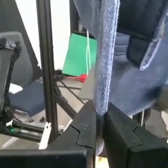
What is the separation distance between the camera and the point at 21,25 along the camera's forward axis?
268.3 cm

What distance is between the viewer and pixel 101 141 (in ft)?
0.311

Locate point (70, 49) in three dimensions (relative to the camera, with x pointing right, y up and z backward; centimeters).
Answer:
(-25.2, 65.5, -349.0)

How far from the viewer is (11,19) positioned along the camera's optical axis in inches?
97.16

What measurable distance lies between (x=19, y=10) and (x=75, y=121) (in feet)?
9.594

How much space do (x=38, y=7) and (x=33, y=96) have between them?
1.383m

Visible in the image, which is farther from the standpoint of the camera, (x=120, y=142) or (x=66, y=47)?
(x=66, y=47)

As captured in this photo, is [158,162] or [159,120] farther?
[159,120]

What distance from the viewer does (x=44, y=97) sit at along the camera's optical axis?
666 millimetres

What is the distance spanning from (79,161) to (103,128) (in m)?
0.057

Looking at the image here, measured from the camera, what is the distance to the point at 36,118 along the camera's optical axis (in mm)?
1734

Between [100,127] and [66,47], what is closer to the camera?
[100,127]

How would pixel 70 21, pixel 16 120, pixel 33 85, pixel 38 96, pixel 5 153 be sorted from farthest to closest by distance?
pixel 70 21 → pixel 33 85 → pixel 38 96 → pixel 16 120 → pixel 5 153

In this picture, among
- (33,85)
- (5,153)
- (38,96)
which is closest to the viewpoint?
(5,153)

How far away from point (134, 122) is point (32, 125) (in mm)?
819

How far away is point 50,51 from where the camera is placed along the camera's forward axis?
1.999ft

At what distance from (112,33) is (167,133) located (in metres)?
0.615

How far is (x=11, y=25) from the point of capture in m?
2.466

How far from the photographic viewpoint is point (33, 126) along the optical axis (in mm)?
831

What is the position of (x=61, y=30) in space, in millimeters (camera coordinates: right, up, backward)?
(-439, 1029, -3494)

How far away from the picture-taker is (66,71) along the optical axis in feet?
11.752

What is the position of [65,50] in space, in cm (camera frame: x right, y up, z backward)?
(-36.1, 65.4, -360.4)

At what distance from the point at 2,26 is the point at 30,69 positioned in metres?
0.684
